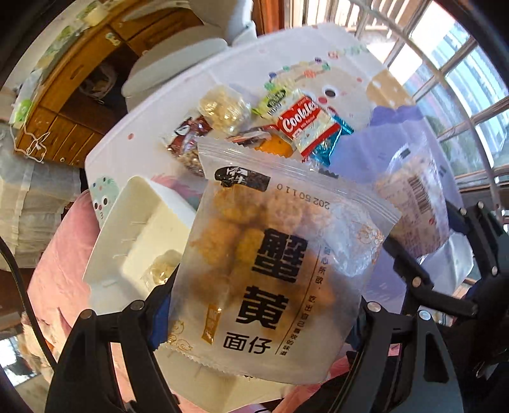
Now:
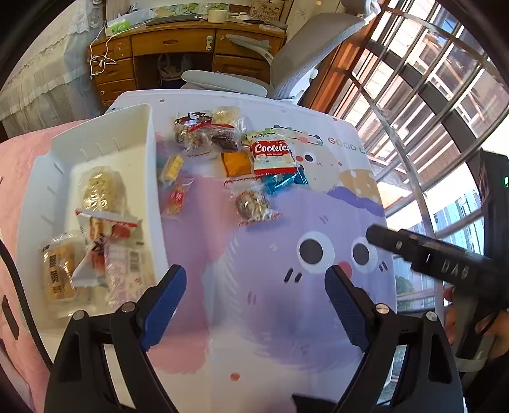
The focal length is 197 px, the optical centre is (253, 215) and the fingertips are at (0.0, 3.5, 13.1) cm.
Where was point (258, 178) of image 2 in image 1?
[308, 158]
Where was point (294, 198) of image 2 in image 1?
[348, 152]
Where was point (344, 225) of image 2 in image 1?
[399, 151]
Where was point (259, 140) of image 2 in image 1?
[280, 114]
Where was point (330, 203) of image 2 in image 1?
[378, 135]
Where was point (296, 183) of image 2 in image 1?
[341, 135]
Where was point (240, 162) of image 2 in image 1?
[280, 149]
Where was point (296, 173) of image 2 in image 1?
[340, 128]
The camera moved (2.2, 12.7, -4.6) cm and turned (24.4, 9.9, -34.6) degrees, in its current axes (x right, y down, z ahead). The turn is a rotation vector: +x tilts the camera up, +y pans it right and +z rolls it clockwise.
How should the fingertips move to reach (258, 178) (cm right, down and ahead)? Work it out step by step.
Match in image 1: (308, 158)
Lens distortion: small
With the camera's turn undone = (308, 158) rotated by (-24.4, -9.9, 34.6) degrees = (271, 269)
Parallax in y = 269 - 178 = 91 px
Pixels from centre = 269 - 215 = 54 px
Depth = (focal length * move down - pixels from centre * move ahead) / parallax = (197 * 12.7 - 54 * (-4.6)) / 91 = (2501.9 - (-248.4)) / 91 = 2750.3 / 91 = 30.2 cm
Right of the camera = (x - centre x) * depth / focal length = (258 - 253) * 30.2 / 197 = 0.8 cm
Down from the camera = (y - centre y) * depth / focal length = (178 - 215) * 30.2 / 197 = -5.7 cm
From the fingertips = (right, down, depth) - fingertips = (0.8, -5.7, 30.2) - (0.0, 3.5, 13.1) = (0.8, -9.2, 17.1) cm
Between the fingers? no
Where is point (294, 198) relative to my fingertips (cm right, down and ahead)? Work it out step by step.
Match in image 1: (348, 152)
Lens distortion: significant, but it mostly cancels in the depth
With the camera's turn undone = (348, 152) rotated by (-24.4, -9.9, 34.6) degrees = (305, 286)
Parallax in y = 286 - 198 = 88 px
Pixels from centre = 286 - 215 = 71 px
Depth = (focal length * move down - pixels from centre * move ahead) / parallax = (197 * 12.7 - 71 * (-4.6)) / 88 = (2501.9 - (-326.6)) / 88 = 2828.5 / 88 = 32.1 cm
Right of the camera ≈ 6.8 cm
Down from the camera ≈ -2.9 cm
From the fingertips = (right, down, depth) - fingertips = (6.8, -2.9, 32.1) - (0.0, 3.5, 13.1) = (6.8, -6.4, 19.0) cm
Between the fingers? no
